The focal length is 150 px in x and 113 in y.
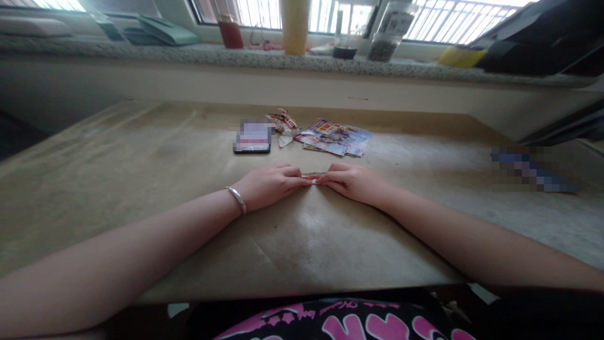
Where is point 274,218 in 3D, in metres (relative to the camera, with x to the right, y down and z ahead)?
(-0.049, 0.099, 0.235)

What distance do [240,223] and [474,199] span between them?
422 mm

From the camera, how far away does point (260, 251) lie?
19.9 centimetres

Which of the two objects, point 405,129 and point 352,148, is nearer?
point 352,148

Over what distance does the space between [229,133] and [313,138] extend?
0.685 ft

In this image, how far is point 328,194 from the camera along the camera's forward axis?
0.275 meters

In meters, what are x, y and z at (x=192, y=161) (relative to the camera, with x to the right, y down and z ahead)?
(-0.226, -0.025, 0.300)

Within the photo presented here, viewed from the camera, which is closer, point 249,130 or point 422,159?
point 422,159

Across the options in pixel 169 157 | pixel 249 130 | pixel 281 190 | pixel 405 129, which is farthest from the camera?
pixel 405 129

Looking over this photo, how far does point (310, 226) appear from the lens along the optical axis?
228 mm

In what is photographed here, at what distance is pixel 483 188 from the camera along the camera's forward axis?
0.312 metres

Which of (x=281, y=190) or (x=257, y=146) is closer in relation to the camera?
(x=281, y=190)

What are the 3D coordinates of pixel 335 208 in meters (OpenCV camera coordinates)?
(0.049, 0.085, 0.255)

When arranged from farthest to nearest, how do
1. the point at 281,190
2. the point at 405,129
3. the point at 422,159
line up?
the point at 405,129 > the point at 422,159 > the point at 281,190

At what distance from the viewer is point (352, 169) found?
23.7cm

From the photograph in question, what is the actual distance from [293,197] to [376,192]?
0.446ft

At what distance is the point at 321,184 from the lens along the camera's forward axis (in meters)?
0.287

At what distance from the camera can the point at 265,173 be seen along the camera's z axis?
0.227 metres

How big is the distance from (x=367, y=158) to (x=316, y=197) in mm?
178

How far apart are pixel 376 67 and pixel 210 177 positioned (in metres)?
0.533

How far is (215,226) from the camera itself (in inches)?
7.48

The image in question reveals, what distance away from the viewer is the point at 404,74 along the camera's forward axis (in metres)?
0.415

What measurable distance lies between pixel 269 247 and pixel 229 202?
9.8cm
